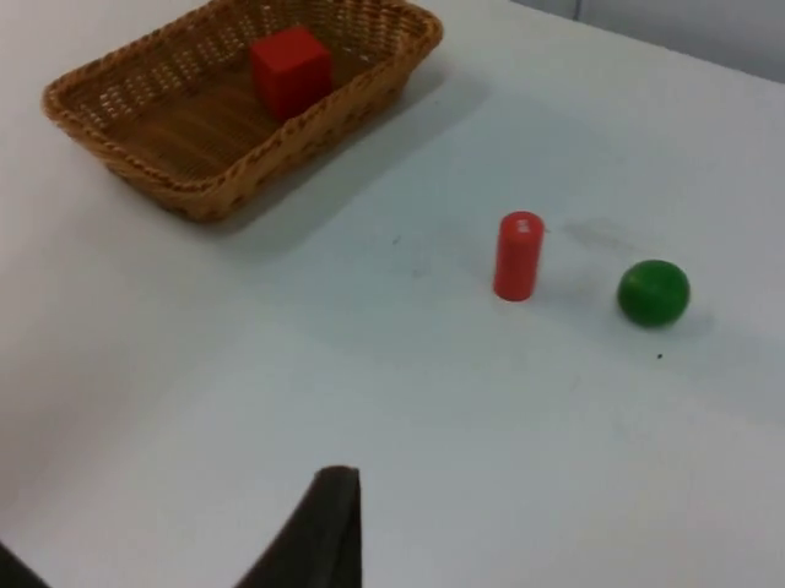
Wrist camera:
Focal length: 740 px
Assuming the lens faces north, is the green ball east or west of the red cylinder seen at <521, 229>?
East.

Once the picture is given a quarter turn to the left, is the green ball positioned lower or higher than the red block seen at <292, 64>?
Higher.

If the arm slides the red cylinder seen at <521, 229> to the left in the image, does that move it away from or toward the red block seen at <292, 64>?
Toward.

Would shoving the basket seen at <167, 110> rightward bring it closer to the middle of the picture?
Yes.

